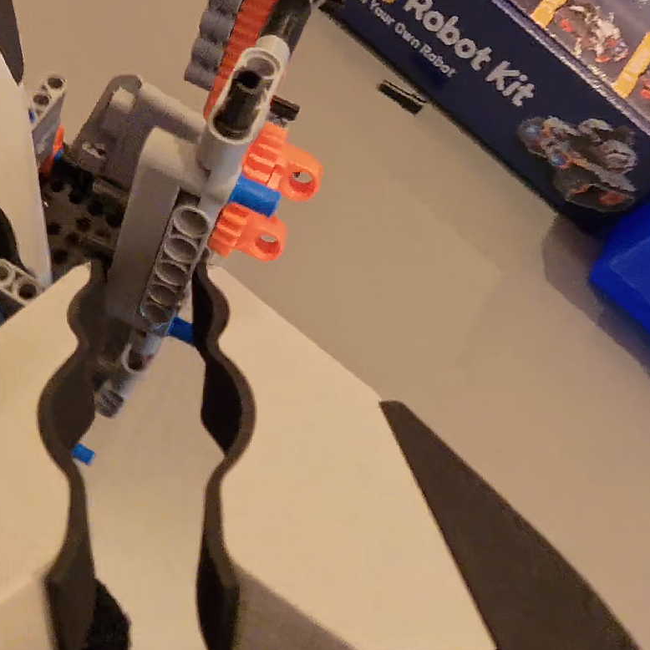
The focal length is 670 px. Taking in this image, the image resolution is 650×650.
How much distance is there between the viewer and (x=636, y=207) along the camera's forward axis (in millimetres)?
368

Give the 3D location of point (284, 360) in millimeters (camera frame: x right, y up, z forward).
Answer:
(-7, -6, 104)

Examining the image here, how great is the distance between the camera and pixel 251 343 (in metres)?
0.106

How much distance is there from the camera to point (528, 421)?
326 mm

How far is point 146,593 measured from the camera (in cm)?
21.8

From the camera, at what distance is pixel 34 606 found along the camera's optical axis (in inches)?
2.46

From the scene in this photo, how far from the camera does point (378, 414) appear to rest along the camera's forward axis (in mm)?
97

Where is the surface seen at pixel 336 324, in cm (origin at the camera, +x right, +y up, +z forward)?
(0.1, 0.0, 29.6)

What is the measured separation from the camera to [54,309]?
10.5 centimetres

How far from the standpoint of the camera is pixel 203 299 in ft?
0.398

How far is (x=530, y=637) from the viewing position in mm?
72

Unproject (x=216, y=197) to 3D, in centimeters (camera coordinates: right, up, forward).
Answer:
(-1.9, 2.1, 11.0)
